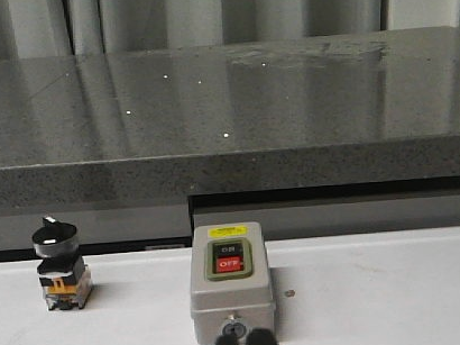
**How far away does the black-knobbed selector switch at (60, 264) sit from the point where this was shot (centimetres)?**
43.2

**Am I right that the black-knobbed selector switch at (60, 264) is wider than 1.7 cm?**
yes

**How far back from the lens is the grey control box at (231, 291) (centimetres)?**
37.5

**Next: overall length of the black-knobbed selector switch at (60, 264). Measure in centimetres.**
7.4

